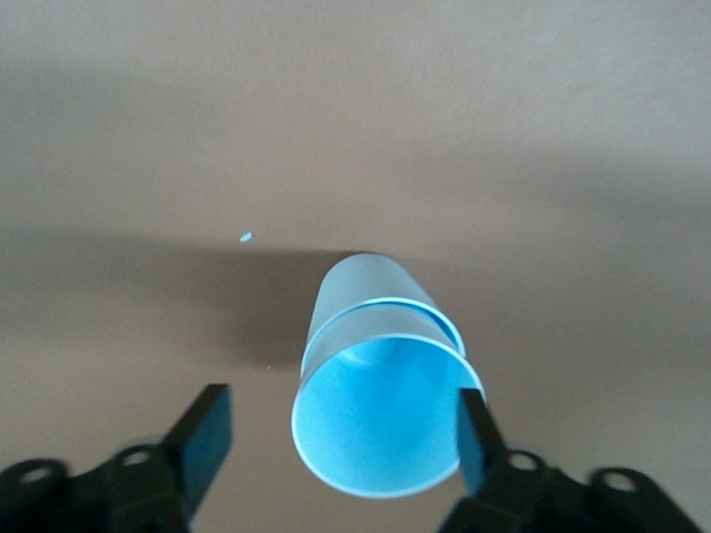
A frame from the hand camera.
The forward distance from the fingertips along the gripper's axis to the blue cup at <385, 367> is 10.0 cm.
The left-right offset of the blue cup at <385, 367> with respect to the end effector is 1.7 cm to the right.
